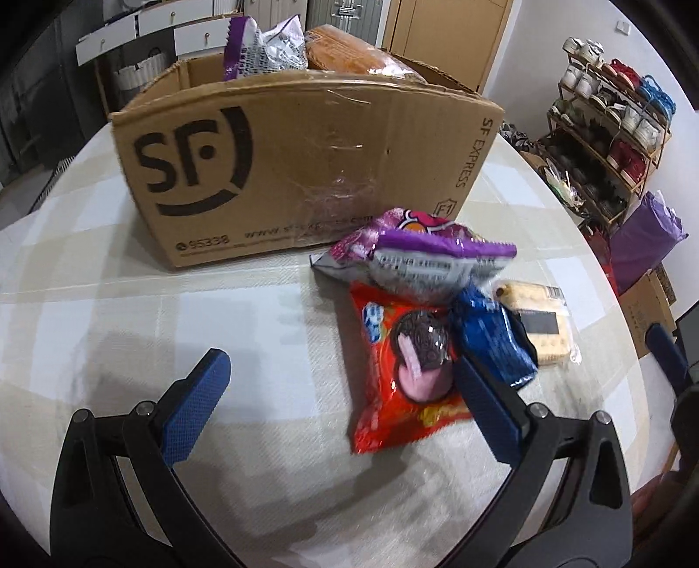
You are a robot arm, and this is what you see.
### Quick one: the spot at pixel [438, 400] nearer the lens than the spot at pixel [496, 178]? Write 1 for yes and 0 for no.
1

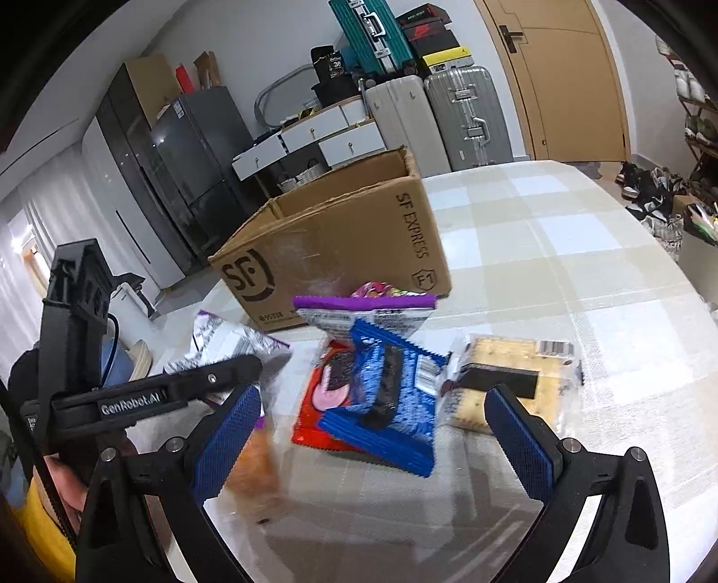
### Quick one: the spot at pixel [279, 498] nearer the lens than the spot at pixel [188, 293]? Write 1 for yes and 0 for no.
1

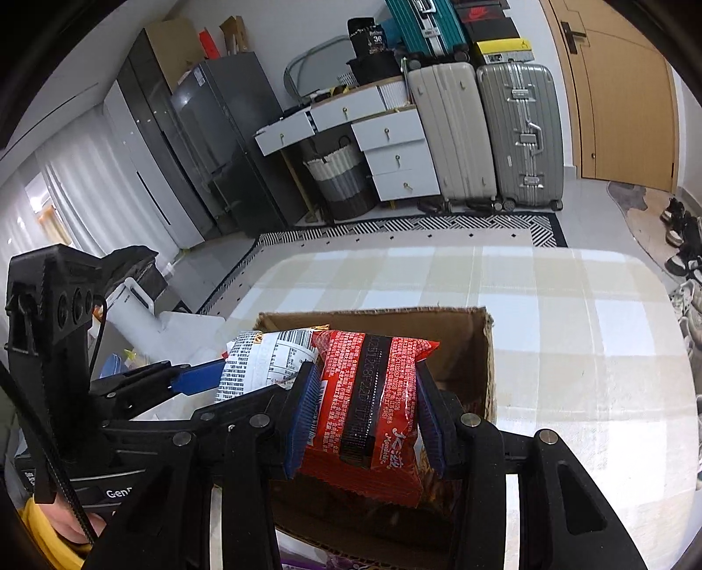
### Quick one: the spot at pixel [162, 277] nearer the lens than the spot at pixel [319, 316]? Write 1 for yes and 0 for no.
0

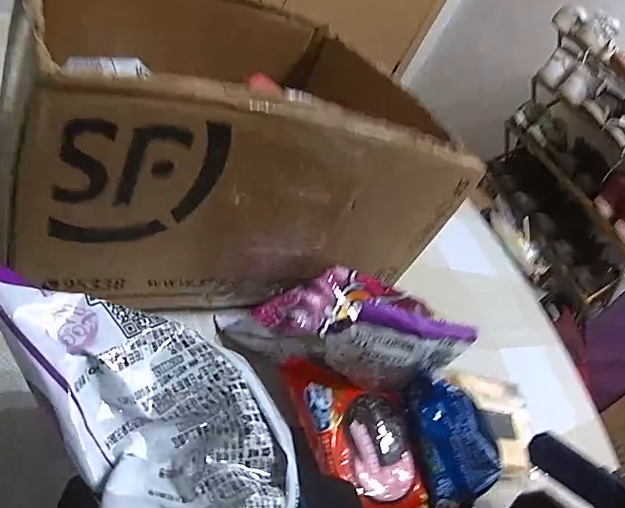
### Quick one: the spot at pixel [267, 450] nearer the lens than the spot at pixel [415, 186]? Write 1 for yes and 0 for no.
1

